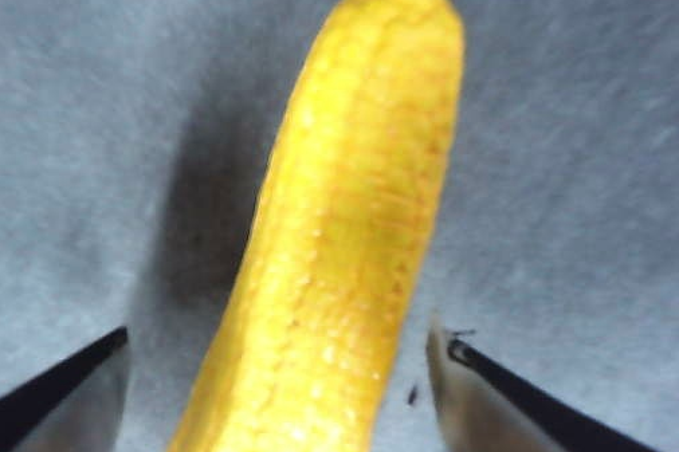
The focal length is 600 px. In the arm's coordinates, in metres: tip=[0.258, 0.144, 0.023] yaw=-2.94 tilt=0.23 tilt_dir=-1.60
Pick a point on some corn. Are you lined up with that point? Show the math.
Corn: at (278, 420)
Going straight down, the gripper lands at: (283, 344)
Offset right in the image ~ -0.003 m
Offset up in the image ~ -0.009 m
Image right, in the arm's axes = (cos(yaw), sin(yaw)) = (cos(-2.94), sin(-2.94)) = (-0.980, -0.200)
Image up, in the arm's axes = (-sin(yaw), cos(yaw)) = (0.200, -0.980)
Move = offset right * image right + offset up * image up = -0.003 * (-0.980, -0.200) + (-0.009) * (0.200, -0.980) = (0.001, 0.009) m
Goal = tip + move = (0.258, 0.144) + (0.001, 0.009) = (0.259, 0.153) m
Distance to move = sqrt(0.001**2 + 0.009**2) = 0.009 m
Lined up (within 0.02 m)? 0.009 < 0.02, so yes
